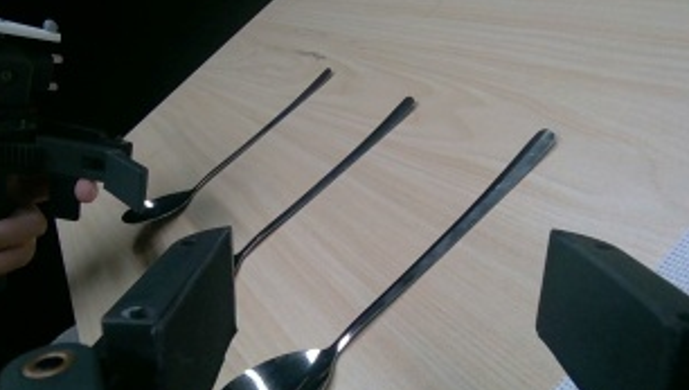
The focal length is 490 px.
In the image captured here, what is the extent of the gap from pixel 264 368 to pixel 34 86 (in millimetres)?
216

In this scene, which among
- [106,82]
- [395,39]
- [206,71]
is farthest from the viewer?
[106,82]

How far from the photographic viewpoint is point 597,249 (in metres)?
0.088

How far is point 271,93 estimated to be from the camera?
0.400 meters

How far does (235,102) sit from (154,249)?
15.5 cm

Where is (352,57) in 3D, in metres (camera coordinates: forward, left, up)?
(0.367, -0.006, 0.101)

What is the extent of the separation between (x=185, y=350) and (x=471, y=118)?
0.209 meters

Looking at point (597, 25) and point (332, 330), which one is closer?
point (332, 330)

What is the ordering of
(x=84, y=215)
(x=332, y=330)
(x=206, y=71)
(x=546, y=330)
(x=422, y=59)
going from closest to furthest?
(x=546, y=330), (x=332, y=330), (x=422, y=59), (x=84, y=215), (x=206, y=71)

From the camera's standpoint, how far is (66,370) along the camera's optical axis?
6.1 cm

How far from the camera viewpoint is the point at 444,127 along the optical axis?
259 mm

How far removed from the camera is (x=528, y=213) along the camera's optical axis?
196 millimetres

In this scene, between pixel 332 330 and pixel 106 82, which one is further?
pixel 106 82

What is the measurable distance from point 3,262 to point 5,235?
0.018m

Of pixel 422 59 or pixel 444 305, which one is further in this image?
pixel 422 59

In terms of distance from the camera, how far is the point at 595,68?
0.758 feet

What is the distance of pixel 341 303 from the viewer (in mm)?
215

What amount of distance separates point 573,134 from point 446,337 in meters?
0.104

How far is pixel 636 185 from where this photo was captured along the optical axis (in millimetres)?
180

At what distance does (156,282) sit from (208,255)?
0.012 metres

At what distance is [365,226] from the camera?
0.239 m

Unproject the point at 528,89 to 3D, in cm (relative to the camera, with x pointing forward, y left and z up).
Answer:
(24.6, -9.1, 5.2)

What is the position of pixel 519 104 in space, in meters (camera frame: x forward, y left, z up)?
(0.241, -0.085, 0.043)
